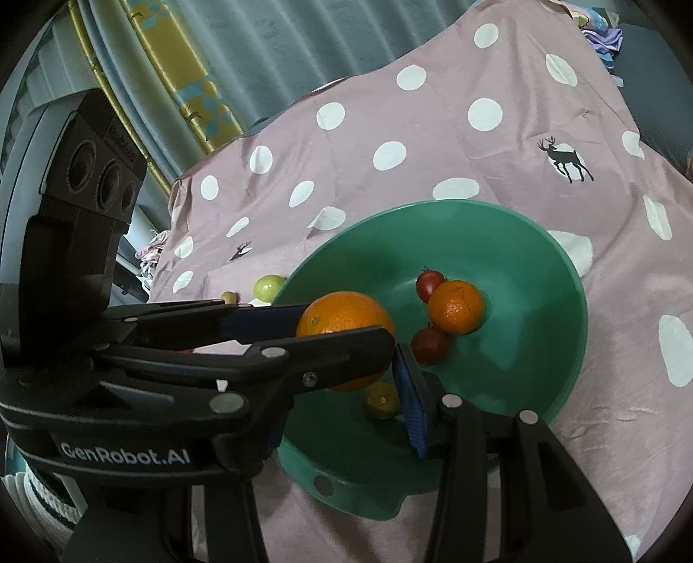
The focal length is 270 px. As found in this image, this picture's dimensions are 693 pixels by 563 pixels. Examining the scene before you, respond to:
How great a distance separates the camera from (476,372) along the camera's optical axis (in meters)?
0.166

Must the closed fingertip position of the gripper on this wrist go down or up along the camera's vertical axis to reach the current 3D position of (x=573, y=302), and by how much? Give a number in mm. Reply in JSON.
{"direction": "up", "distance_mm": 26}

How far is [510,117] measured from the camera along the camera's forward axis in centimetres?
31.8

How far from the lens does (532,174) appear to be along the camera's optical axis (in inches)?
11.35

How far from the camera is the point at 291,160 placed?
566mm

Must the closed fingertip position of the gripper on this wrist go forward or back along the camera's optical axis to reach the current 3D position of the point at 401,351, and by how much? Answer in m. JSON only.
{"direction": "back", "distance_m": 0.026}

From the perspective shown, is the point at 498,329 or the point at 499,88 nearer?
the point at 498,329

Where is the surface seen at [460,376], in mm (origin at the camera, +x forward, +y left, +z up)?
(170, -80, -68)

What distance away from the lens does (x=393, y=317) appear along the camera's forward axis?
23.5cm

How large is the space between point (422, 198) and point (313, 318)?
300mm

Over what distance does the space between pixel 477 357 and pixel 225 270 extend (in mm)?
399

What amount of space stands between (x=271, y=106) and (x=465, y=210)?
97.8 centimetres

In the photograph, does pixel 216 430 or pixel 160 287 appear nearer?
pixel 216 430

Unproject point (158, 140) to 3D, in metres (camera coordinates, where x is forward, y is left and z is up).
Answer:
(0.791, 0.807, 0.603)

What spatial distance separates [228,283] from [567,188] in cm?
53.2

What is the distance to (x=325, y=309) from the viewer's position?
11.0cm

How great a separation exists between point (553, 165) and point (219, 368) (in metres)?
0.435

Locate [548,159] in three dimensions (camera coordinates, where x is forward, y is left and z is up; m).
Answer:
(0.278, -0.298, 0.183)

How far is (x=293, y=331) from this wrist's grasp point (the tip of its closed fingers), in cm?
3.2

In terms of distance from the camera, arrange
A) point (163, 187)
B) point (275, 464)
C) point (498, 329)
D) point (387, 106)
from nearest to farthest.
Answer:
point (275, 464) → point (498, 329) → point (387, 106) → point (163, 187)

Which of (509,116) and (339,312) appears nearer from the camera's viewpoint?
(339,312)

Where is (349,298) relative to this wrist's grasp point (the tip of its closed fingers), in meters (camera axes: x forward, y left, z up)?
(-0.015, 0.001, 0.030)

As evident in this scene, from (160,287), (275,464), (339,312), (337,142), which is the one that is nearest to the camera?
(339,312)

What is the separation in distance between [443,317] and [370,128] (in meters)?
0.454

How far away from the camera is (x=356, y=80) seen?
477 millimetres

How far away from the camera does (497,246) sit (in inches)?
7.07

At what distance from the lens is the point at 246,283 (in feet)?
1.279
